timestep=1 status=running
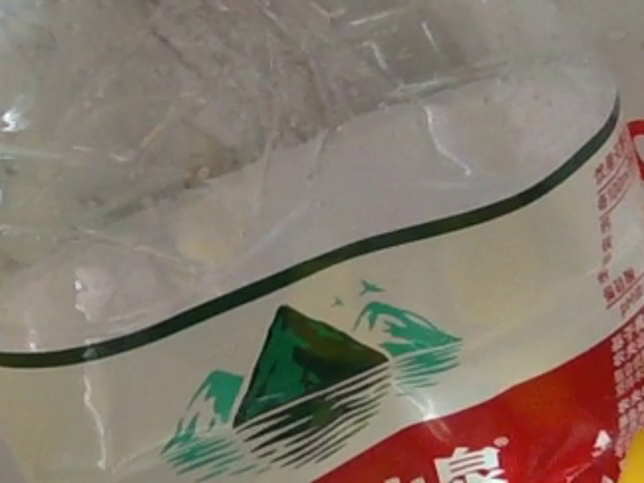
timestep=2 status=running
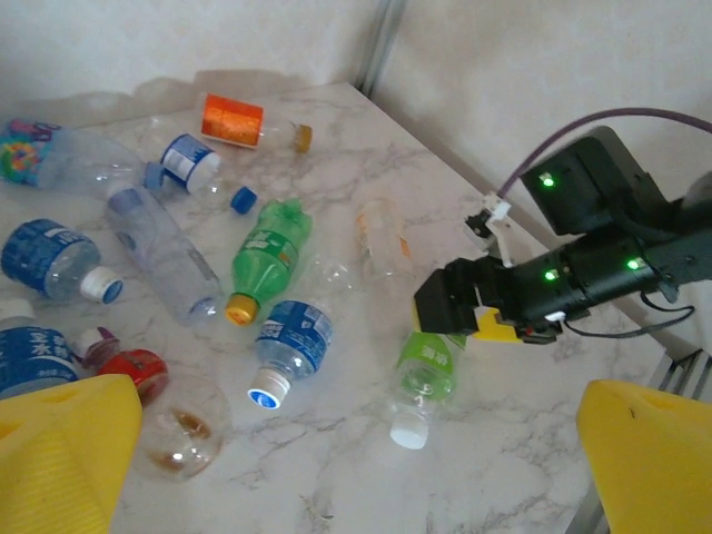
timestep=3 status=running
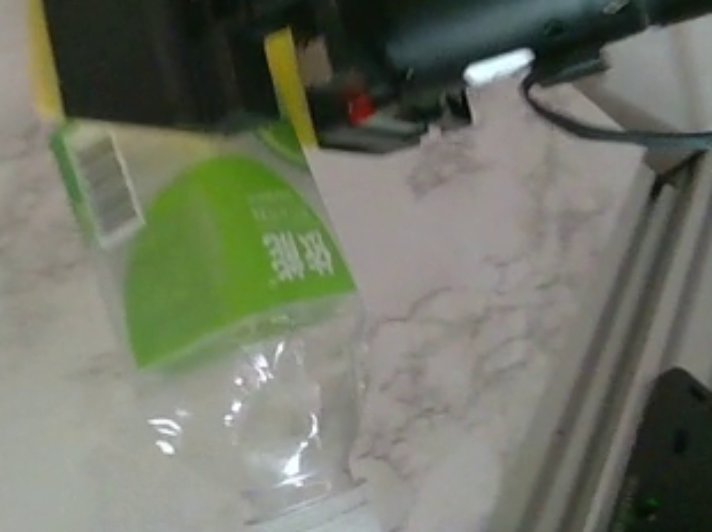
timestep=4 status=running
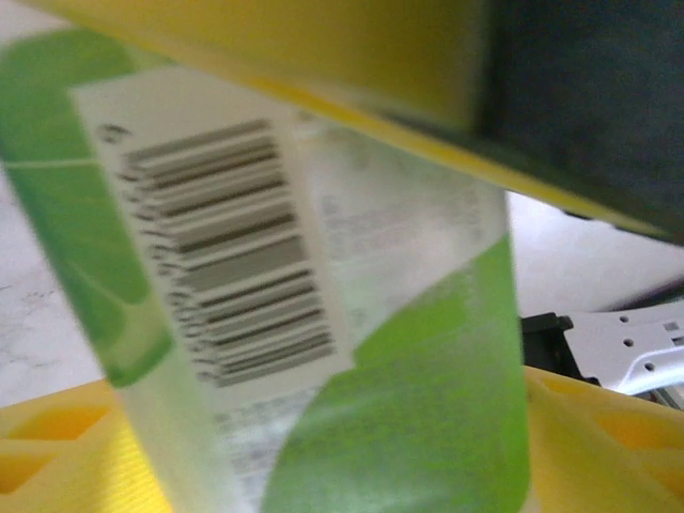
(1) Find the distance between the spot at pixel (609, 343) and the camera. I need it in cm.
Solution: 28.3 centimeters
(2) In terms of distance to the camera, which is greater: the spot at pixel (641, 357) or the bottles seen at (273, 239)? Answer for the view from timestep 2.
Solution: the spot at pixel (641, 357)
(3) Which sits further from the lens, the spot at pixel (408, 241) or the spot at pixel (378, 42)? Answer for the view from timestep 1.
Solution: the spot at pixel (378, 42)
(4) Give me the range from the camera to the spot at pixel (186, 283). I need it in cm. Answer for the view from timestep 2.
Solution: 39.9 centimeters
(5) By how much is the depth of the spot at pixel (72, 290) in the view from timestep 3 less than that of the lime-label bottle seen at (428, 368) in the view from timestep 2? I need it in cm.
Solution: 9.1 centimeters
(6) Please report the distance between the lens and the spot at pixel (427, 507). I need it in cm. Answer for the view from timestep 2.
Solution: 37.9 centimeters
